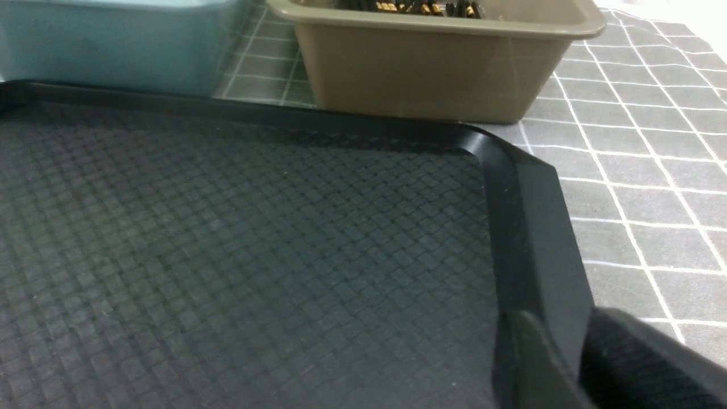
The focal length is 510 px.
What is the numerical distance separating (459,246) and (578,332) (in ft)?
0.295

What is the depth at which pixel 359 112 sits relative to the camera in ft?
1.329

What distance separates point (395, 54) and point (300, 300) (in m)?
0.181

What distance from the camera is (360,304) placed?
10.58 inches

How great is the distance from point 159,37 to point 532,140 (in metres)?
0.279

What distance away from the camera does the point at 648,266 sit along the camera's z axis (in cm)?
30.5

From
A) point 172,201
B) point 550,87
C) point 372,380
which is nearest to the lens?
point 372,380

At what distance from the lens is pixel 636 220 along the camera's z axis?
0.335 metres

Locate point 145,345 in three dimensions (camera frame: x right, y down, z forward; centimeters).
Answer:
(-10.7, 6.2, 24.3)

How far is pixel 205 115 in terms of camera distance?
1.263ft

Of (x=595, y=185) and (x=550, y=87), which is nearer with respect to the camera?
(x=595, y=185)

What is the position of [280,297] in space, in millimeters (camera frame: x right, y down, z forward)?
(-49, 44, 269)

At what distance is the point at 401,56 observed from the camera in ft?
1.154

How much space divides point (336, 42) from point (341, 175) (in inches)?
3.49

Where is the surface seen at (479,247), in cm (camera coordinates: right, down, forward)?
(6.2, 2.0, 30.4)

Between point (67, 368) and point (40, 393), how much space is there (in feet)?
0.046

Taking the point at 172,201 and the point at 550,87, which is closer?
the point at 172,201

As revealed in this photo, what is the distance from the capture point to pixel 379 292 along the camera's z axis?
275 millimetres

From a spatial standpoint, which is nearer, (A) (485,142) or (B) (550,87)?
(A) (485,142)

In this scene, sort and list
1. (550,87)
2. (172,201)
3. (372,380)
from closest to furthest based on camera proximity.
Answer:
(372,380), (172,201), (550,87)

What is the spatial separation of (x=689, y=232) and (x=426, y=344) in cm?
19.8

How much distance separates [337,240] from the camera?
0.301m

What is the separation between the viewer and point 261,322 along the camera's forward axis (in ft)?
0.841
